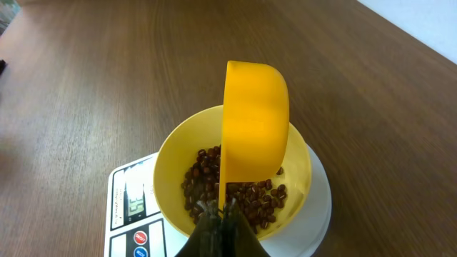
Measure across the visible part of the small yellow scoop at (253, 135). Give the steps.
Actual size ≈ 2.8 cm
Edges: (222, 134), (287, 137)
Size in the image = √((287 - 222)² + (137 - 134)²) = 65 px
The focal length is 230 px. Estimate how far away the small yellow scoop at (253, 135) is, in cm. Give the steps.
Distance from the camera = focal length · actual size / size in the image = 230 · 2.8 / 65 = 9.9 cm
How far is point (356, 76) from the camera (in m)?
0.337
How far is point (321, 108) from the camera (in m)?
0.308
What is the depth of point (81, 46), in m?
0.500
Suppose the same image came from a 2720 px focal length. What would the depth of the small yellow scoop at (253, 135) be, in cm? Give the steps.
Distance from the camera = focal length · actual size / size in the image = 2720 · 2.8 / 65 = 117.2 cm
